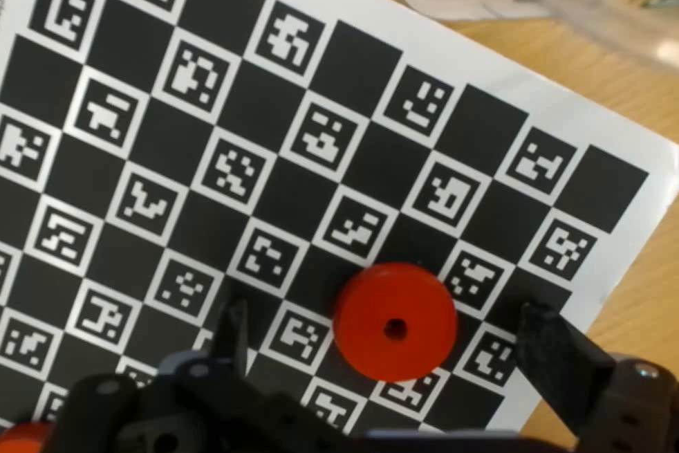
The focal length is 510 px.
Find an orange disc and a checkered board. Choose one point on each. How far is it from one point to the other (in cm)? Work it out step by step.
Orange disc: pixel (395, 354), depth ≈ 15.2 cm
Checkered board: pixel (666, 160), depth ≈ 14.6 cm
Difference across the image ≈ 9.5 cm
Depth difference = 15.2 - 14.6 = 0.6 cm
Distance = sqrt(difference across the image^2 + depth difference^2) = sqrt(9.5^2 + 0.6^2) = 9.5 cm
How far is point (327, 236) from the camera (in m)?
0.154
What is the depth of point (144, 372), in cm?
16.7
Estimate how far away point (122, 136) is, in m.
0.148
